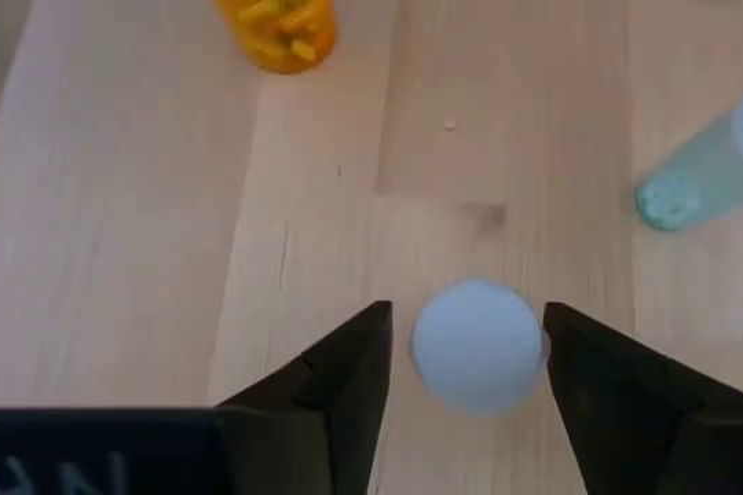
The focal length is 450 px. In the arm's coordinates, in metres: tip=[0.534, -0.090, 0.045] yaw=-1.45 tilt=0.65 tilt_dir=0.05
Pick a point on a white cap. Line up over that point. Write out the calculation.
White cap: at (479, 344)
Where the gripper would land: (467, 329)
Gap right in the image: about 0.002 m
Gap up in the image: about -0.004 m
Image right, in the arm's axes = (cos(yaw), sin(yaw)) = (cos(-1.45), sin(-1.45)) = (0.121, -0.993)
Image up, in the arm's axes = (-sin(yaw), cos(yaw)) = (0.993, 0.121)
Move = gap right * image right + gap up * image up = 0.002 * (0.121, -0.993) + (-0.004) * (0.993, 0.121) = (-0.004, -0.002) m
Target = tip + move = (0.534, -0.090) + (-0.004, -0.002) = (0.530, -0.092) m
Length of the move = sqrt((-0.004)^2 + (-0.002)^2) = 0.004 m
Already lined up (within 0.02 m)? 0.004 < 0.02, so yes
